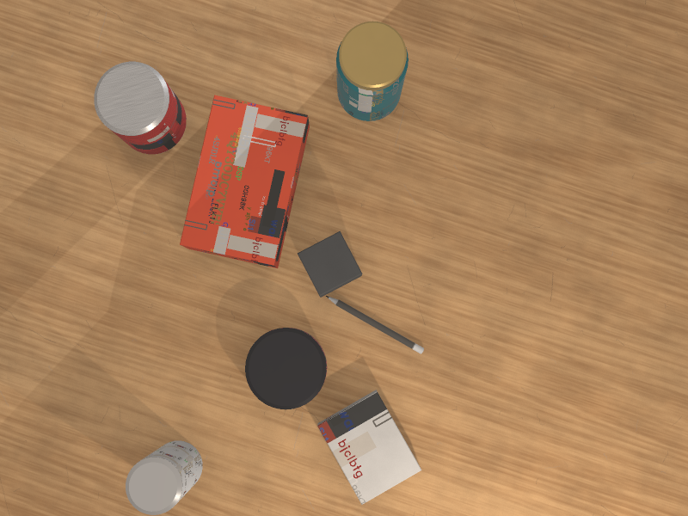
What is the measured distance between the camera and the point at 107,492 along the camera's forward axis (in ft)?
3.291

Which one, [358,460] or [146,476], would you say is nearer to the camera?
[146,476]

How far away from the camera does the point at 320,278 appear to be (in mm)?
969

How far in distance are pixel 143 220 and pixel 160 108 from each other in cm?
15.2

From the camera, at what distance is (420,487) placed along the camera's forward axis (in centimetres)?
100.3

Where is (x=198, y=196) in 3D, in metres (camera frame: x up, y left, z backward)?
(0.063, 0.150, -0.967)

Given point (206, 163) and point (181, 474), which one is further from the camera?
point (206, 163)

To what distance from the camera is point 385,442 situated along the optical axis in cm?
98.0

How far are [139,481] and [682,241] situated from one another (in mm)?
618

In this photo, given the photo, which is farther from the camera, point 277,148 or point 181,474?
point 277,148

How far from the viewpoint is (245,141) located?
97.1 cm

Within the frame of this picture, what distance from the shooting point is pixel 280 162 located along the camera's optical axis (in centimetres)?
97.0

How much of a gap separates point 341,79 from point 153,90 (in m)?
0.185

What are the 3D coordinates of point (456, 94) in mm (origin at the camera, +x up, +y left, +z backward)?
(180, -123, -1033)

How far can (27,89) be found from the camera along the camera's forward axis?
103.4 cm

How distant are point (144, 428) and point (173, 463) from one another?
0.138 metres

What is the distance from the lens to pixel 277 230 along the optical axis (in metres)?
0.965
